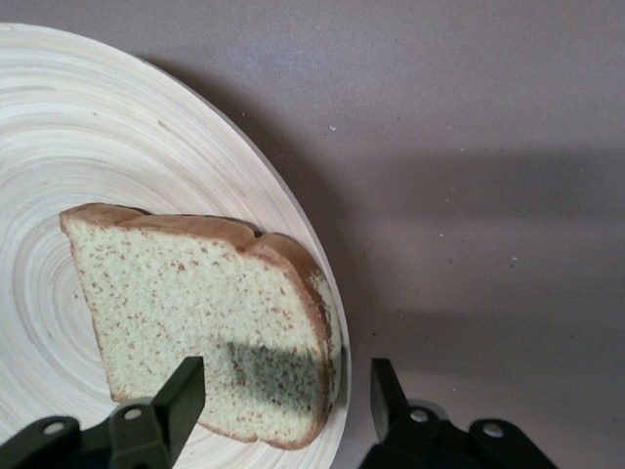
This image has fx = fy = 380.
<question>I want to know how far the bread at 209,322 is from the camera.</question>
<answer>about 0.164 m</answer>
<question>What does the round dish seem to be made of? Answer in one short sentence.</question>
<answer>It seems to be made of pale wood or bamboo.</answer>
<question>What is the depth value of the plate at 88,146?</question>
<answer>about 0.181 m</answer>
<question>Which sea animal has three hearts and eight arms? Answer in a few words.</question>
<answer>The octopus</answer>
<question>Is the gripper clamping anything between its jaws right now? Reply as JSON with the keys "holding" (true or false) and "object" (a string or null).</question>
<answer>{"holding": false, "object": null}</answer>
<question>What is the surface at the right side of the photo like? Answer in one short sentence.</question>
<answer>It is a plain, smooth greyish surface with a few small specks on it.</answer>
<question>At what distance from the camera does point 113,183 appear?</question>
<answer>about 0.190 m</answer>
<question>Checking: how far is point 162,234 from my camera right now?</question>
<answer>about 0.160 m</answer>
